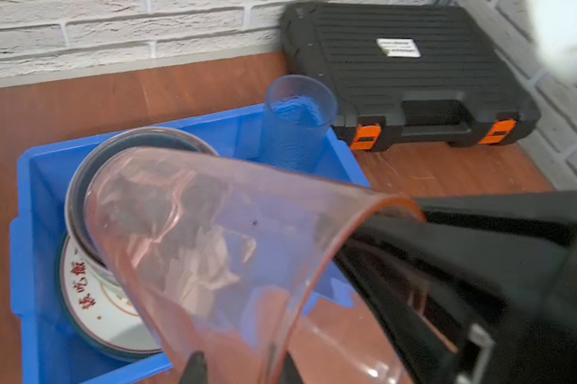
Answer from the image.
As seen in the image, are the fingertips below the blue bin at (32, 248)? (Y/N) Y
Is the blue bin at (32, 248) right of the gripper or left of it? left
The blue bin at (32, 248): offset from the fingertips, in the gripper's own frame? left: 7.6 inches / down: 5.7 inches / forward: 8.6 inches
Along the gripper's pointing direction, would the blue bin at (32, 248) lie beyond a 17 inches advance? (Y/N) N
